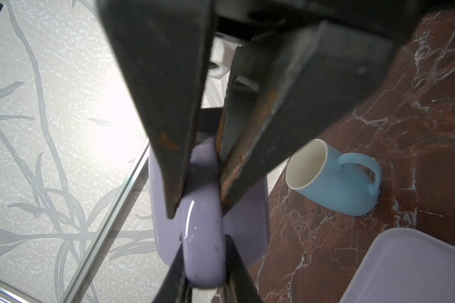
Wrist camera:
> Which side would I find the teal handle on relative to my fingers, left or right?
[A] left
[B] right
[B]
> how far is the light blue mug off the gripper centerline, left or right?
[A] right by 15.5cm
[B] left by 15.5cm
[A]
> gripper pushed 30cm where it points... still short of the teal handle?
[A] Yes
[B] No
[B]
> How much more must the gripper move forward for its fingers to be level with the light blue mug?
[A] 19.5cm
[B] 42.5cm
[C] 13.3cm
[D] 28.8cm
[C]
